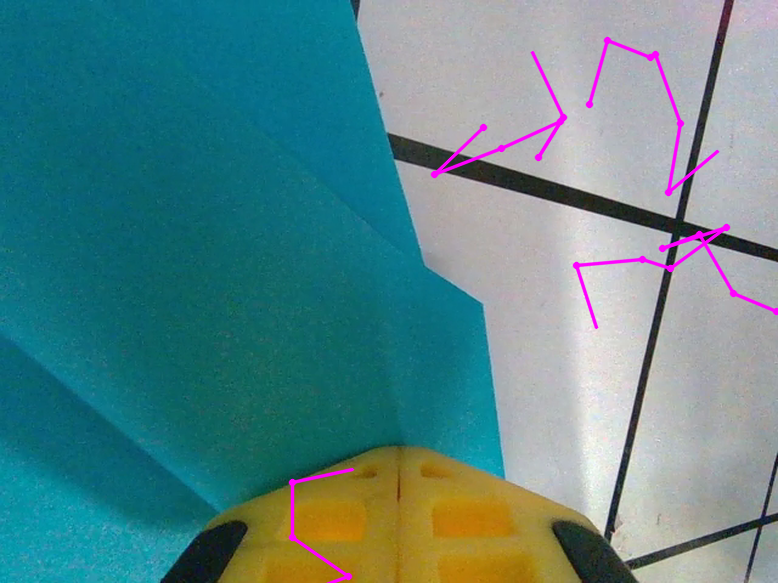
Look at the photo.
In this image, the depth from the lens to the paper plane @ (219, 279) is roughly 7.2 cm.
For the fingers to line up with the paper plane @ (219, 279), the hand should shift 2.6 cm to the left.
